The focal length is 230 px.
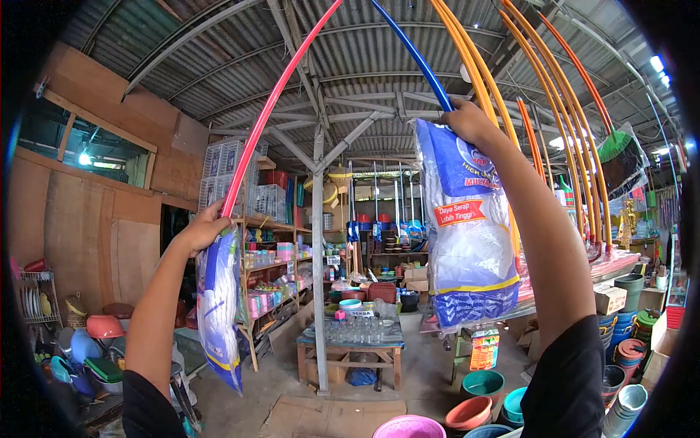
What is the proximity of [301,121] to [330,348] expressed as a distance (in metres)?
2.51

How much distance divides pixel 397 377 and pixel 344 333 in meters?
0.74

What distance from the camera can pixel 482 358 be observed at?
147.4 centimetres

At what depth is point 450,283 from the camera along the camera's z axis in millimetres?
261

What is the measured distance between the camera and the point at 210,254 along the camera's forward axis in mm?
338

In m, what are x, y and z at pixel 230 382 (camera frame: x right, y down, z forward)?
(-0.229, 0.304, 0.297)

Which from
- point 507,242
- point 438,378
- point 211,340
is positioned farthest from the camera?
point 438,378

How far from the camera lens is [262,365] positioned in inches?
83.67

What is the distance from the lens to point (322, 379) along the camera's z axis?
178.9cm

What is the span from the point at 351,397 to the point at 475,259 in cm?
224.4

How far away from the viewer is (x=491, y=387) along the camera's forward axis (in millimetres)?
1247

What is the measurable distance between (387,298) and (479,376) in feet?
5.59

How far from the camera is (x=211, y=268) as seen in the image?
0.33 m

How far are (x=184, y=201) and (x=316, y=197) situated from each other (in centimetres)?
158.0

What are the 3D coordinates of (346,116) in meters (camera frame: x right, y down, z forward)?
(-0.043, -0.971, 1.918)

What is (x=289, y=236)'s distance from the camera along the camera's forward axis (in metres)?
4.05

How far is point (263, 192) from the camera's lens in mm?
2690

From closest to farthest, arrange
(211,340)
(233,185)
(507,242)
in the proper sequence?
1. (507,242)
2. (211,340)
3. (233,185)

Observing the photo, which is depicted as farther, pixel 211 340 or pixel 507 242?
pixel 211 340

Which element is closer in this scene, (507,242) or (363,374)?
(507,242)

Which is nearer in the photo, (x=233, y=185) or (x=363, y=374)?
(x=233, y=185)

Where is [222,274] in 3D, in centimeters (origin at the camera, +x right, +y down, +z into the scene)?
(-21.9, 9.0, 33.1)

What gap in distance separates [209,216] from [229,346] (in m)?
0.24
